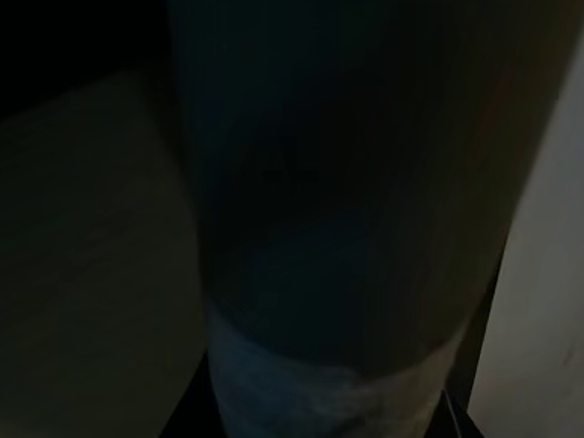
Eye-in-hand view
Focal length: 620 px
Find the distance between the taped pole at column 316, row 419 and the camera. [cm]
About 5.6 cm
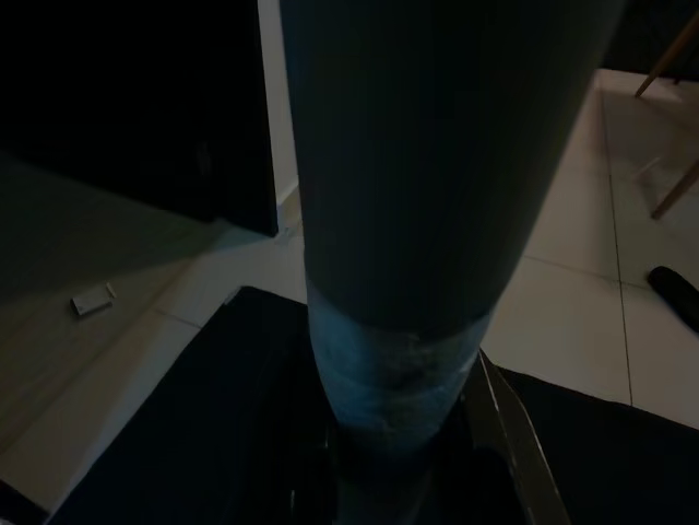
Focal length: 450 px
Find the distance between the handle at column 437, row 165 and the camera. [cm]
About 4.6 cm
